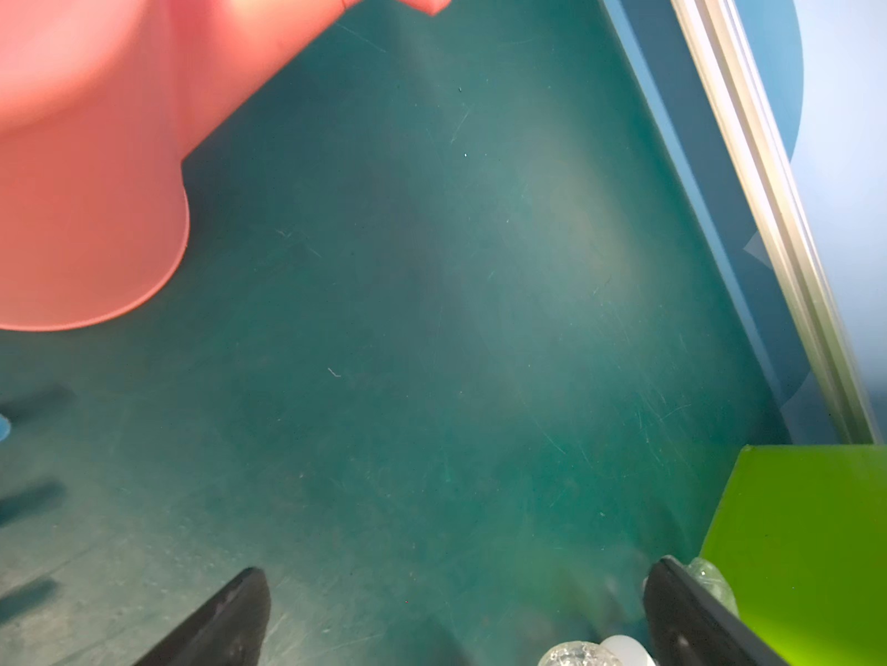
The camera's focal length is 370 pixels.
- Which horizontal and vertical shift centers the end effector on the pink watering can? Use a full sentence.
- The horizontal and vertical correction to target the pink watering can is 6.2 cm left and 9.7 cm up.
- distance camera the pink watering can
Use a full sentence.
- In this image, the depth of the pink watering can is roughly 6.2 cm.
